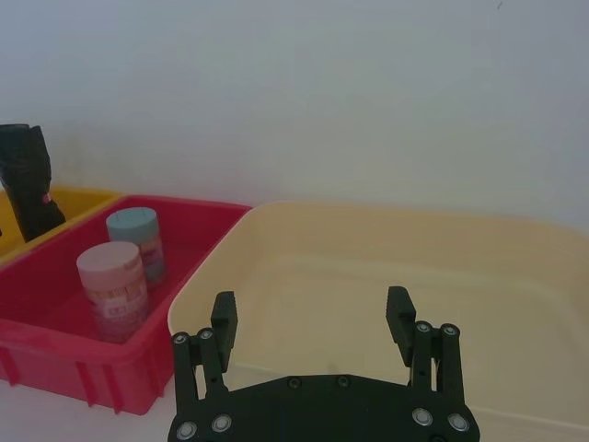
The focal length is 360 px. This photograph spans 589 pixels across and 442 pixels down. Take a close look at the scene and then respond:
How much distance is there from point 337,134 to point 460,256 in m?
0.195

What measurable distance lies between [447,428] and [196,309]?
21.1 cm

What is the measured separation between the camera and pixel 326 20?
1.147 ft

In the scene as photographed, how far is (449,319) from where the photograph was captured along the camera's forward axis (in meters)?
0.356

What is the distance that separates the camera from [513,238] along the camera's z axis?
0.386 m

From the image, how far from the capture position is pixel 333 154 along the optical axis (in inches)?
16.14

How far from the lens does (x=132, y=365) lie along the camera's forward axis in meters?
0.232

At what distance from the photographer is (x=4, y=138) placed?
0.362 meters

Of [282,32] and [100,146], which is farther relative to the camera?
[100,146]

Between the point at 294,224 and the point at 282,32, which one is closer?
the point at 282,32

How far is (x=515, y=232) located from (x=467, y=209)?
5.4cm

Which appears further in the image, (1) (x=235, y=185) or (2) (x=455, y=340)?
(1) (x=235, y=185)

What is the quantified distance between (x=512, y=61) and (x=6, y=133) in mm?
491

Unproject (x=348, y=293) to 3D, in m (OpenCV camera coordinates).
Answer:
(0.056, 0.078, 0.390)

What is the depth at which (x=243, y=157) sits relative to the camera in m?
0.440

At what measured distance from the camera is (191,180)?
47.1 centimetres

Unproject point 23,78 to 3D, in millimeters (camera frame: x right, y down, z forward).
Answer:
(-347, -181, 455)

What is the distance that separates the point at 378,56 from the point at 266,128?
0.143m

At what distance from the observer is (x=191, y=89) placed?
41.8 centimetres

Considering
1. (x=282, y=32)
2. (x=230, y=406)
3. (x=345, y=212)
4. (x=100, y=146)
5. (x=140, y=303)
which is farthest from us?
(x=100, y=146)

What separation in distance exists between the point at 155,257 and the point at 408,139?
0.961ft

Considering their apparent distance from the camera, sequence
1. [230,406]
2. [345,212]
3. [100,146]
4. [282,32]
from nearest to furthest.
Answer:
[230,406] < [282,32] < [345,212] < [100,146]

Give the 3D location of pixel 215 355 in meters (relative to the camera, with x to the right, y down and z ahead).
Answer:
(-0.031, 0.053, 0.140)
